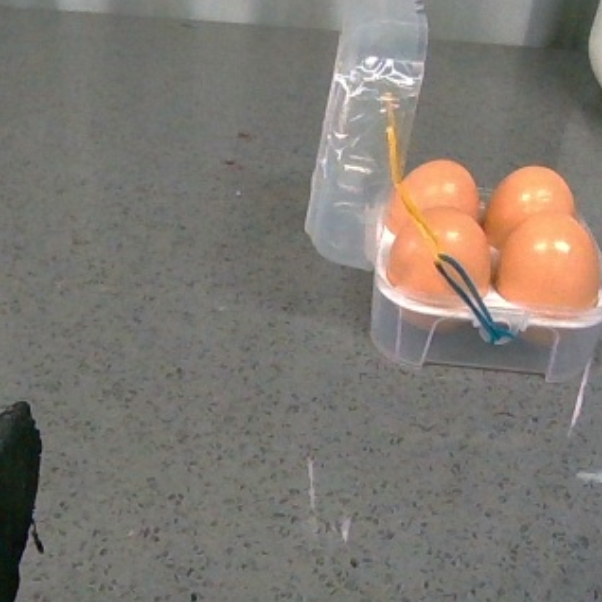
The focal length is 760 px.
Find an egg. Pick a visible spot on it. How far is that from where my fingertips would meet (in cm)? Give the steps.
Where the fingertips would meet: pixel (344, 432), depth ≈ 10.2 cm
Egg: pixel (551, 256), depth ≈ 29.7 cm
Forward = object depth - fingertip depth = 29.7 - 10.2 = 19.5 cm
Right of the fingertips ≈ 9.9 cm
Down from the fingertips ≈ -2.8 cm
Total distance = √(forward² + right² + down²) = √(19.5² + 9.9² + (-2.8)²) = 22.0 cm
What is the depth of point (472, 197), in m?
0.338
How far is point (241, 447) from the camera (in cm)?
27.4
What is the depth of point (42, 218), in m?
0.408
